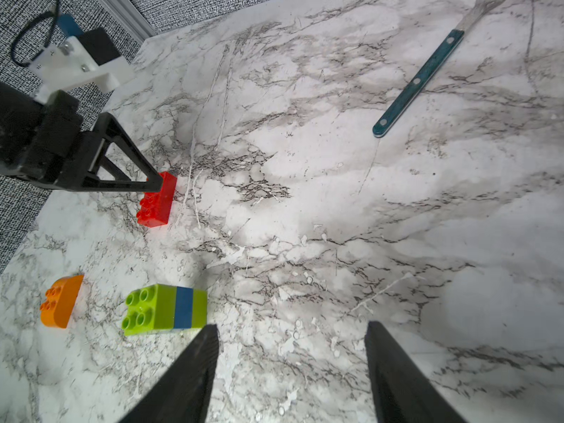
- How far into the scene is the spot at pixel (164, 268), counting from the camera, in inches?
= 11.2
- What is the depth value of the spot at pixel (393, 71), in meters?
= 0.237
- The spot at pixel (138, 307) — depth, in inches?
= 7.6
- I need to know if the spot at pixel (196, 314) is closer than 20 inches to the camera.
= Yes.
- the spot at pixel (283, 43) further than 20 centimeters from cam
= Yes.
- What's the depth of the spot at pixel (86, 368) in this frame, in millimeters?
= 282
